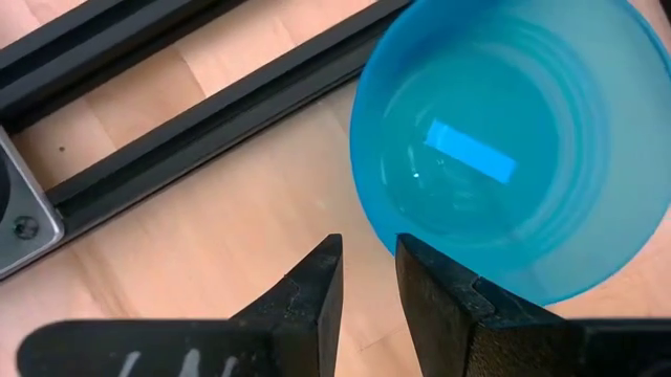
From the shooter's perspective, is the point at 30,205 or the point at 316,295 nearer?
the point at 316,295

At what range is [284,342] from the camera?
4.0cm

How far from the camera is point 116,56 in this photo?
139 millimetres

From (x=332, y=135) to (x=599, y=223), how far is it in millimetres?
128

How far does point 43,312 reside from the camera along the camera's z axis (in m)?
0.162

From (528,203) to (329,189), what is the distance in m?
0.094

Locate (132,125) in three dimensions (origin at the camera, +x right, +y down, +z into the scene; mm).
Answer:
(-90, -29, 148)

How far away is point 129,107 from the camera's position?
0.147 metres

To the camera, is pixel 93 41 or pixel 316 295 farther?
pixel 93 41

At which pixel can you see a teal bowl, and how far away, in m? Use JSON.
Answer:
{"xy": [503, 146], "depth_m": 0.156}

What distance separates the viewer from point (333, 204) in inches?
6.34

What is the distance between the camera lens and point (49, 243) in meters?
0.136

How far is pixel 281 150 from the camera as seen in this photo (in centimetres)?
15.8

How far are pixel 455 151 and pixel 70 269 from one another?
191 millimetres

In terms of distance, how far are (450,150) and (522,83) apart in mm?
44

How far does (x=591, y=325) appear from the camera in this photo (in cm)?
3.5

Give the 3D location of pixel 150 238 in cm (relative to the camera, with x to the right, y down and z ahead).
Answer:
(-8.9, 2.2, 16.1)
